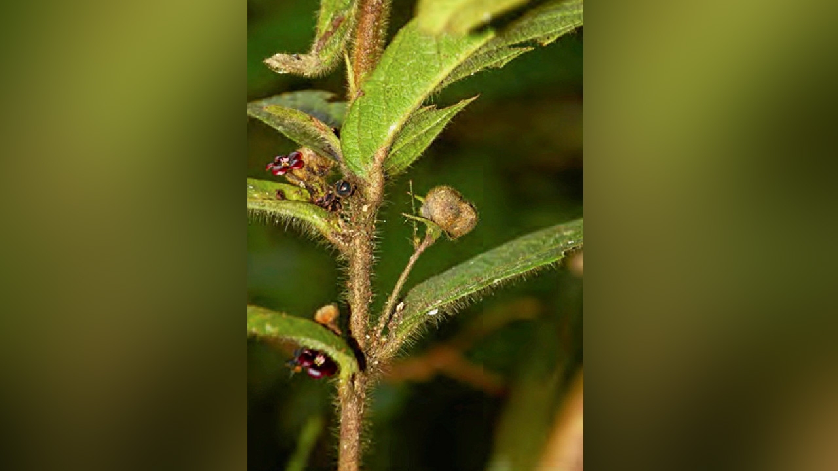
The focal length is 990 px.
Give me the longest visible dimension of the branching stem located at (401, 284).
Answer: 1.6 cm
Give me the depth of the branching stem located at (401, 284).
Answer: 12.9 cm
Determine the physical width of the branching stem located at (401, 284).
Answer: 0.1 cm
